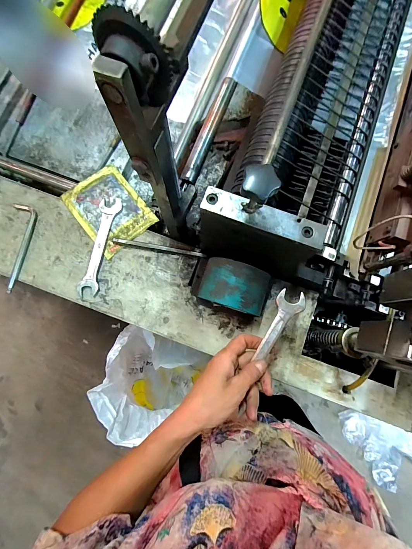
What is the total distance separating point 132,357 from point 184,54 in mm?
966

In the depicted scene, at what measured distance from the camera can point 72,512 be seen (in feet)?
1.008

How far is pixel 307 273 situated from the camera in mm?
430

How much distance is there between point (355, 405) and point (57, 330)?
1.289 m

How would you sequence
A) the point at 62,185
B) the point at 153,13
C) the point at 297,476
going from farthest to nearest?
the point at 62,185 > the point at 297,476 > the point at 153,13

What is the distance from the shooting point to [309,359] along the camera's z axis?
448 millimetres

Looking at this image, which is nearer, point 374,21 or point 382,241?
point 382,241

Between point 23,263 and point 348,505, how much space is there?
0.595 meters

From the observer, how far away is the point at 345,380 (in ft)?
1.446

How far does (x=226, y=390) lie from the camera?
311 millimetres

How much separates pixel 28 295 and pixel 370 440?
1.778 m

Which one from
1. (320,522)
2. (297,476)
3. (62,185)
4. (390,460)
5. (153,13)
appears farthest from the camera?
(390,460)

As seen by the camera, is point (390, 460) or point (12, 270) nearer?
point (12, 270)

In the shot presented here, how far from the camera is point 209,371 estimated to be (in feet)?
1.065

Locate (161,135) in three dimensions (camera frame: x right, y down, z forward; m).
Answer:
(-0.040, -0.123, 0.239)

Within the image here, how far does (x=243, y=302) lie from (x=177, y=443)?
0.191 m

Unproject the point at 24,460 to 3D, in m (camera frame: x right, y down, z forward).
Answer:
(-0.869, 0.891, 1.298)

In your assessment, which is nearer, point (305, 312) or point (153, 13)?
point (153, 13)

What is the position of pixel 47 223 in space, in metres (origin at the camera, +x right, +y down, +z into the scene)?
(-0.281, -0.090, 0.480)

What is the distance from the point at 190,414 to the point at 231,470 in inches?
5.30

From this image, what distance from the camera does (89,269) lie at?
45.9cm

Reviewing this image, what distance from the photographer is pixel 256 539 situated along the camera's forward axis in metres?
0.219

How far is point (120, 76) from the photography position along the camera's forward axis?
15.8 centimetres
